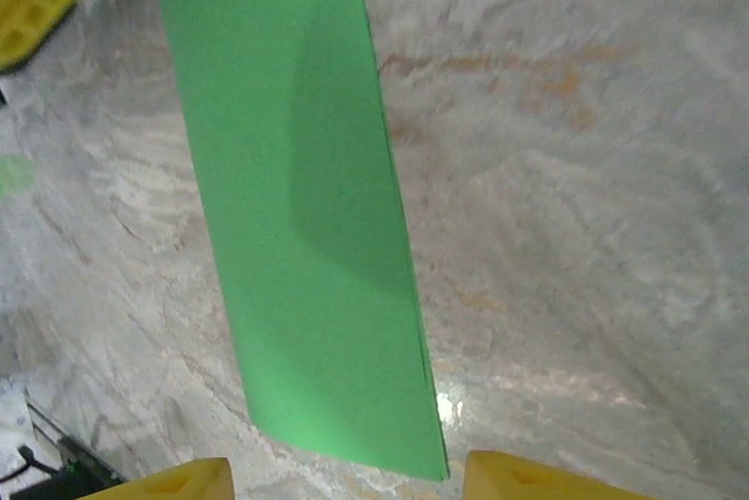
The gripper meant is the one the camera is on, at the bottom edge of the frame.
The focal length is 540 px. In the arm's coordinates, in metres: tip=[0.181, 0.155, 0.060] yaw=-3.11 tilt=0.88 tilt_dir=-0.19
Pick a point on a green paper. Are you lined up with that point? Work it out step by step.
Green paper: pixel (293, 205)
Spot straight below the gripper: (507, 391)
Gap right in the picture ~ -0.077 m
Gap up in the picture ~ 0.035 m
Picture right, in the arm's axes = (cos(yaw), sin(yaw)) = (cos(-3.11), sin(-3.11)) = (-1.000, -0.032)
Picture up, in the arm's axes = (-sin(yaw), cos(yaw)) = (0.032, -1.000)
Move = gap right * picture right + gap up * picture up = -0.077 * (-1.000, -0.032) + 0.035 * (0.032, -1.000) = (0.078, -0.033) m
Target = tip + move = (0.181, 0.155) + (0.078, -0.033) = (0.259, 0.122) m
Distance to move = sqrt(0.078**2 + (-0.033)**2) = 0.085 m
Lined up (within 0.02 m)? 0.085 >= 0.02, so no
